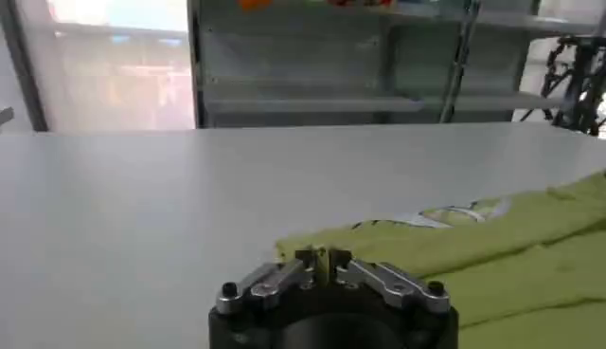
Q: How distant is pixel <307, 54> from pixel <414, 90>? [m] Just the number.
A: 0.53
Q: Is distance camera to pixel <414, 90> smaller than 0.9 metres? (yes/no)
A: No
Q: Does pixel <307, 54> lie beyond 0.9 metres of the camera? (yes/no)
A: Yes
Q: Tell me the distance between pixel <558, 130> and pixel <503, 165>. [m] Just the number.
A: 0.41
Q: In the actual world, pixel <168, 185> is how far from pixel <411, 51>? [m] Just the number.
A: 1.53
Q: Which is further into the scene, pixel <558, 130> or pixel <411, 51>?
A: pixel <411, 51>
